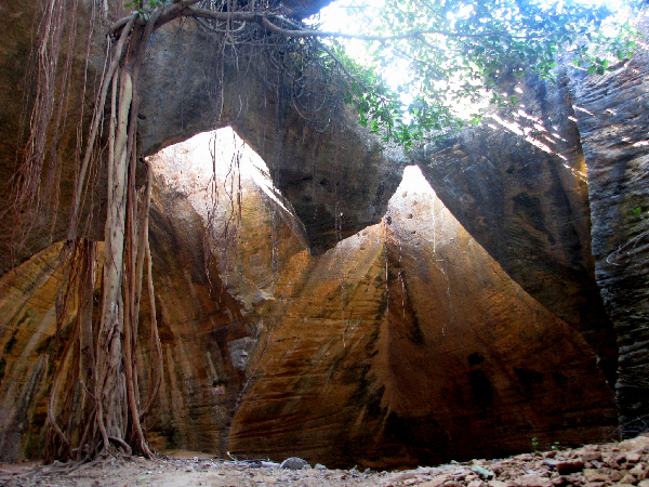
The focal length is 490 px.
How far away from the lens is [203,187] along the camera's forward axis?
21.5 ft

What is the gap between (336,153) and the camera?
5.61 metres

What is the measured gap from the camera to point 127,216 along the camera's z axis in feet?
10.5

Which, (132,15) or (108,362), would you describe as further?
(132,15)

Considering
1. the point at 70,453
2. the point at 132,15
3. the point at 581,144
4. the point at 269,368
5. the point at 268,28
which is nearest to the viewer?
the point at 70,453

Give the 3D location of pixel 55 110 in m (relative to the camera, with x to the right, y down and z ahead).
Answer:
(-2.19, -1.08, 3.98)

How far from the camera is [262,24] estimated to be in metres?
4.01

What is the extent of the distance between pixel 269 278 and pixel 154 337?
136 inches

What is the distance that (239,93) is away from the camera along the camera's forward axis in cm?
471

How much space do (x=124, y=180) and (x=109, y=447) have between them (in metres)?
1.60

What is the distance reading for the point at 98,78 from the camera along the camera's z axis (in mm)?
3939

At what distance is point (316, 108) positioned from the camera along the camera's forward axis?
5262 mm

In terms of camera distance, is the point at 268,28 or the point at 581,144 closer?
the point at 268,28

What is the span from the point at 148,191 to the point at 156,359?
3.93 ft

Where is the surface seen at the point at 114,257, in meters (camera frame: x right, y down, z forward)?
(-1.26, 0.08, 2.93)

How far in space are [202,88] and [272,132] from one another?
0.87 metres

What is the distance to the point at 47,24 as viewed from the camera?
314 centimetres

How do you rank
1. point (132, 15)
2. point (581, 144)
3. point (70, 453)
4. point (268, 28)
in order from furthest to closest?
point (581, 144)
point (268, 28)
point (132, 15)
point (70, 453)

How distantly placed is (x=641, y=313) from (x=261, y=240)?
14.3 feet

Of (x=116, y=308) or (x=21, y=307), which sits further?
(x=21, y=307)

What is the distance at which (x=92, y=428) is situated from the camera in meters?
2.69

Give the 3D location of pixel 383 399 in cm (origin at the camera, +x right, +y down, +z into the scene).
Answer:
(100, 266, 830)

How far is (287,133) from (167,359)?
3883mm
